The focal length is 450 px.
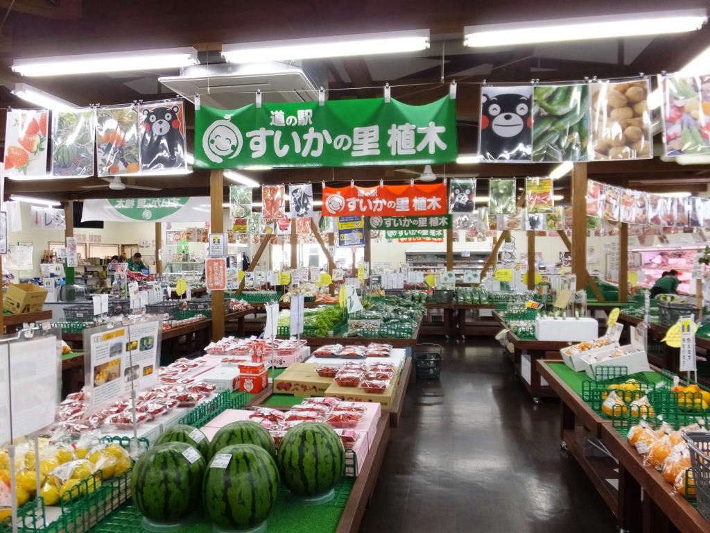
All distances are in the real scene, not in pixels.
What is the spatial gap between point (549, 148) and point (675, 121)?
3.60 ft

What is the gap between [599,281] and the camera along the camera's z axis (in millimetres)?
12719

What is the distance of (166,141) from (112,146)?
0.69 metres

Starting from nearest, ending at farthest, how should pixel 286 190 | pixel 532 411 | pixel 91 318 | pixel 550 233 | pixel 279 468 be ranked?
1. pixel 279 468
2. pixel 532 411
3. pixel 91 318
4. pixel 286 190
5. pixel 550 233

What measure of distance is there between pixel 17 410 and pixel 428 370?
20.3 ft

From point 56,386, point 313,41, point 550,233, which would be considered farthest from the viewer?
point 550,233

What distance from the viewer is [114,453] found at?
6.34 feet

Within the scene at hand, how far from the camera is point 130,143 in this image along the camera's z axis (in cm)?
523

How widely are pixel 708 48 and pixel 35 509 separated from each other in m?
5.44

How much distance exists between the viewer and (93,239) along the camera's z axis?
1833 cm

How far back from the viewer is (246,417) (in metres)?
2.61

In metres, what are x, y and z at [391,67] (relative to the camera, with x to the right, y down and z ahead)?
(0.50, -2.73, 6.23)

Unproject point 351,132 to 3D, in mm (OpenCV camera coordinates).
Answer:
(-36, -1281, 4324)

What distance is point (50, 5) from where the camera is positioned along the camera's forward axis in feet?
12.6

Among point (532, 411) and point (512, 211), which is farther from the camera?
point (512, 211)

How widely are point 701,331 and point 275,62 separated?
6.34 meters

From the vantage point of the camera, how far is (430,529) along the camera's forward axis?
319 centimetres

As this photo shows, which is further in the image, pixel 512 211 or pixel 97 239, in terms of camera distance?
pixel 97 239

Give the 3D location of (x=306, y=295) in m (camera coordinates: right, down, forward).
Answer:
(-1.18, 0.69, 10.91)

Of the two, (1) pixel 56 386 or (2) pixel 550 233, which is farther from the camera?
(2) pixel 550 233

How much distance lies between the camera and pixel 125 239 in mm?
20031

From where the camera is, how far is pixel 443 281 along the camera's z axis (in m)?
11.9

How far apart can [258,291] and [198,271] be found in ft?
21.6
